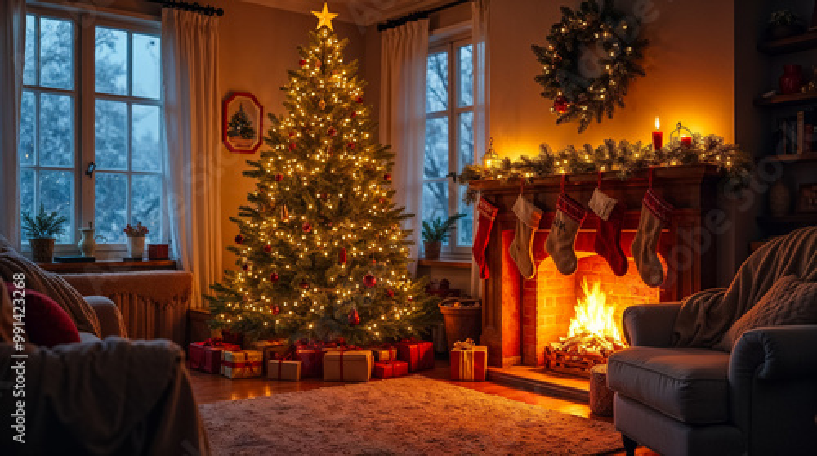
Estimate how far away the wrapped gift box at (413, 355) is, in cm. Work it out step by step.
Edge pixels: (397, 355), (434, 355)
Physical size: about 25.6 cm
Apparent size = 434 - 397 = 37 px
Focal length: about 760 px
Distance = focal length * physical size / apparent size = 760 * 25.6 / 37 = 525.8 cm
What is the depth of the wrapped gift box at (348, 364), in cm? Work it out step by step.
Edge pixels: (322, 366), (373, 365)
Physical size: about 32.9 cm
Apparent size = sqrt((373 - 322)^2 + (366 - 365)^2) = 51 px
Distance = focal length * physical size / apparent size = 760 * 32.9 / 51 = 490.3 cm
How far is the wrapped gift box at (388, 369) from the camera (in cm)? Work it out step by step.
Edge pixels: (372, 371), (408, 367)
Physical size: about 24.3 cm
Apparent size = sqrt((408 - 372)^2 + (371 - 367)^2) = 36 px
Distance = focal length * physical size / apparent size = 760 * 24.3 / 36 = 513.0 cm
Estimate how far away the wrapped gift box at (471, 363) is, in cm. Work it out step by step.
Edge pixels: (468, 339), (468, 381)
Physical size: about 27.6 cm
Apparent size = 381 - 339 = 42 px
Distance = focal length * physical size / apparent size = 760 * 27.6 / 42 = 499.4 cm
